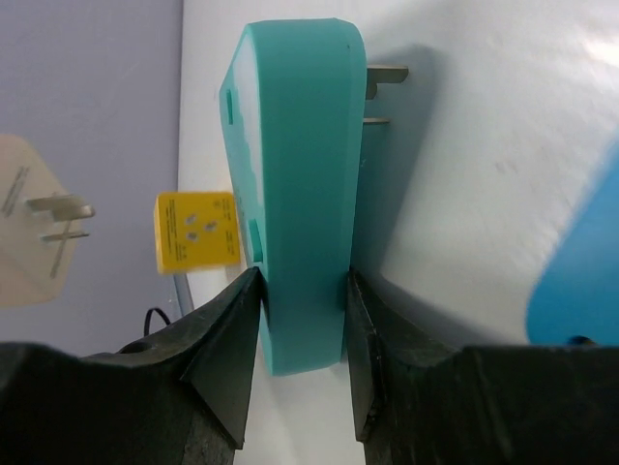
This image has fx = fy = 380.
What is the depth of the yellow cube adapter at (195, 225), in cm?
29.1
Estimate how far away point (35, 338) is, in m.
0.69
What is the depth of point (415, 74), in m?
0.12
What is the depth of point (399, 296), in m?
0.13
